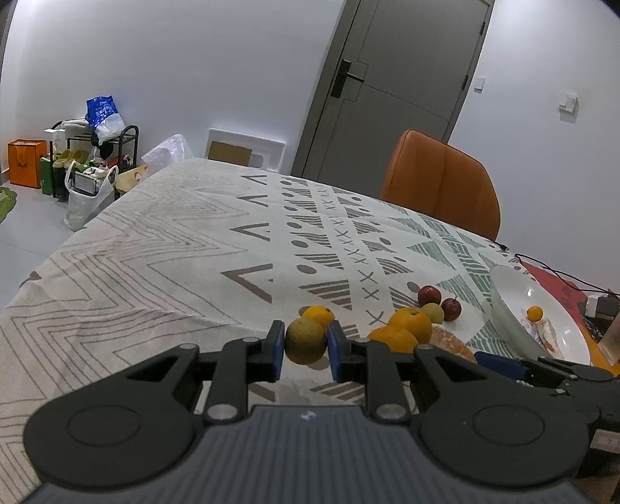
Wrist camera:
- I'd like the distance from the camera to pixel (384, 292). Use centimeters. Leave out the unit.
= 27.6
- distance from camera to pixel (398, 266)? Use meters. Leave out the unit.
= 0.316
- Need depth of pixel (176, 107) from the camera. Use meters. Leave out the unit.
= 1.395
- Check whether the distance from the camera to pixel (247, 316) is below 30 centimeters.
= yes
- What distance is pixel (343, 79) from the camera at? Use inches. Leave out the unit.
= 54.7
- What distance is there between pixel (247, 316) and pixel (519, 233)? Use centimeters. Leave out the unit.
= 125.8
